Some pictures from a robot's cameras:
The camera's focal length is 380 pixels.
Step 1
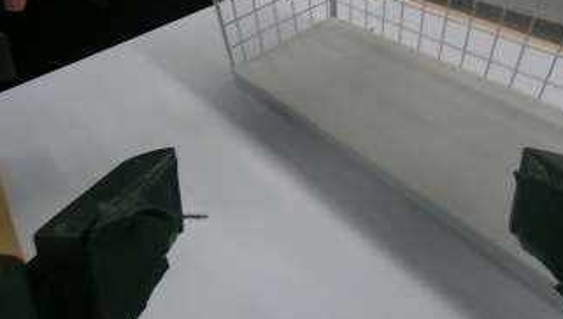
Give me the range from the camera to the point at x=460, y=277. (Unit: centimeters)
About 23.6 cm.
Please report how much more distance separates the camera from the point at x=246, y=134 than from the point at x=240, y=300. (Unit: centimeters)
About 10.6 cm.
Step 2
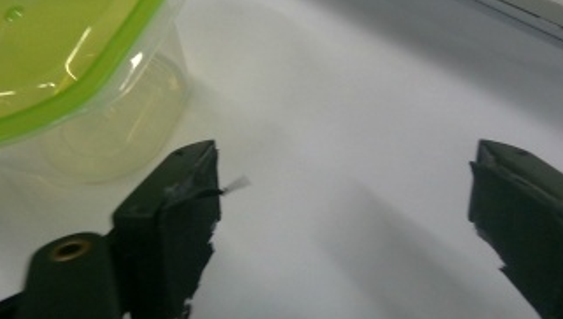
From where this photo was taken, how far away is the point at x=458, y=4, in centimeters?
17.7 cm, roughly.
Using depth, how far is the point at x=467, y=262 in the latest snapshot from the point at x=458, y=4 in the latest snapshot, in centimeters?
12.4 cm
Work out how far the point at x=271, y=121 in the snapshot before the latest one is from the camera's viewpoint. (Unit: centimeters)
Roughly 36.6 cm.
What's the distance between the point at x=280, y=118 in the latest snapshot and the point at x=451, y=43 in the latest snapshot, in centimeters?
Close to 8.7 cm.
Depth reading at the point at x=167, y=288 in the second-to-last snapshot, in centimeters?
The depth is 26.6 cm.
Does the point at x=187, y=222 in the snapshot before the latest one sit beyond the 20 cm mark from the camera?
yes
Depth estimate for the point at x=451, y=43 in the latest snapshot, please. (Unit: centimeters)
I'd say 16.8 cm.
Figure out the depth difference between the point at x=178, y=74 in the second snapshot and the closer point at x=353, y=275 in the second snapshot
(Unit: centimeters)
Close to 5.5 cm.
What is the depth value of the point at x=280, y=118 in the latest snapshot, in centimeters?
The depth is 16.8 cm.
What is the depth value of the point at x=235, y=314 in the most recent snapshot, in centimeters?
I'd say 13.6 cm.
